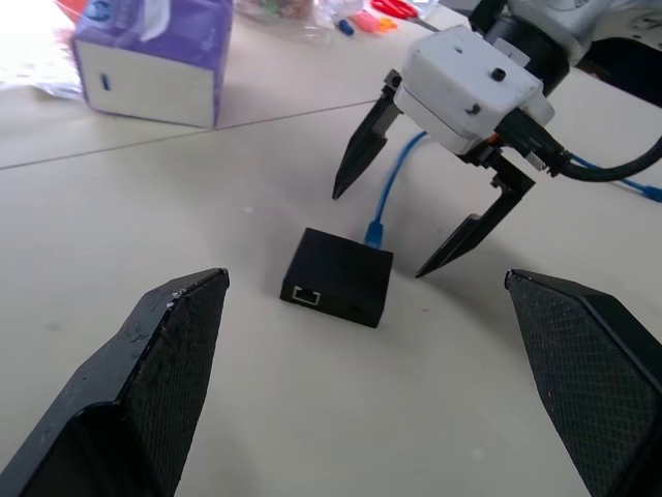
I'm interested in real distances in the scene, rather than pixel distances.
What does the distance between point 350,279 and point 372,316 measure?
24 millimetres

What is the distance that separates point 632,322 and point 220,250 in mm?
212

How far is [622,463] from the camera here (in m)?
0.062

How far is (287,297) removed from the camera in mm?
226

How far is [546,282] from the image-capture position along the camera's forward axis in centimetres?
8.7

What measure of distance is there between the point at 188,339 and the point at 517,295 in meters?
0.076

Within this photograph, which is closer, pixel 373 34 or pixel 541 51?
pixel 541 51

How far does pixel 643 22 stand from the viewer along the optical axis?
0.663ft

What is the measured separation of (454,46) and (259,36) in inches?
14.83

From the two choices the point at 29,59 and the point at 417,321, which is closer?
the point at 417,321

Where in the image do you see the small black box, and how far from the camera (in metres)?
(338, 275), 0.227 metres

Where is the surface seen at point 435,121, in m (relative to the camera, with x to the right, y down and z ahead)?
(0.048, -0.059, 0.185)

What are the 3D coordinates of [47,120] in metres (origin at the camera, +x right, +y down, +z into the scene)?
(-0.207, -0.097, 0.294)

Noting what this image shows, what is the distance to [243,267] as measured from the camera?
24.0 cm

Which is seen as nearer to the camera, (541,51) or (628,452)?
(628,452)

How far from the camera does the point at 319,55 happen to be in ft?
1.600

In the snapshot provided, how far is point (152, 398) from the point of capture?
0.207ft

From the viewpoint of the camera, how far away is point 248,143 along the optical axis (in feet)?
1.081
